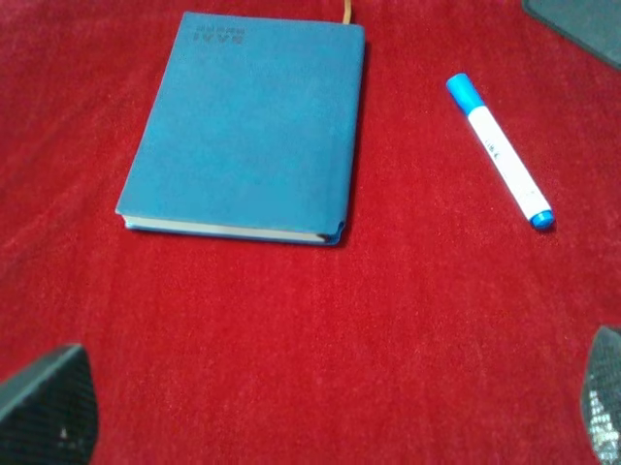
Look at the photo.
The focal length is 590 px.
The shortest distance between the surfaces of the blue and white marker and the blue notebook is 7 centimeters.
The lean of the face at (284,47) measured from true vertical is 89°.
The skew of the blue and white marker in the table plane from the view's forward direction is 16°.
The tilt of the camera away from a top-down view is 32°.
